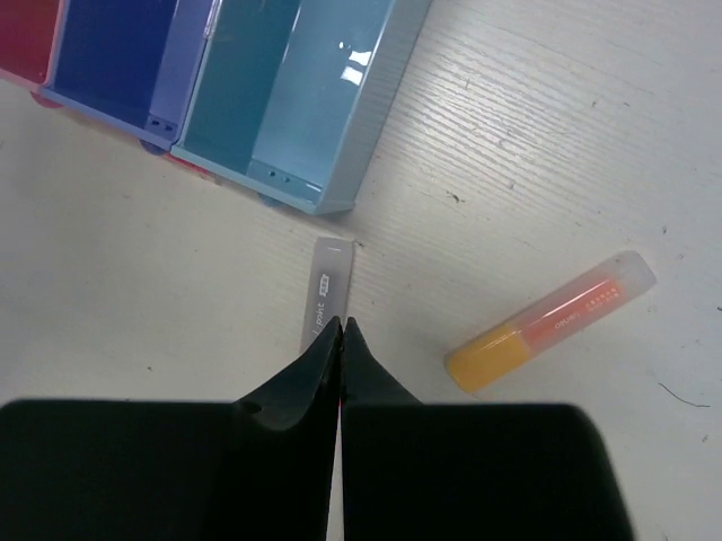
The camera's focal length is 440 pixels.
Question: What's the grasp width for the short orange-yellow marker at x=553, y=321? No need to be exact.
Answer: 25 millimeters

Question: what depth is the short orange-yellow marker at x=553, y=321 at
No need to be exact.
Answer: 236 millimeters

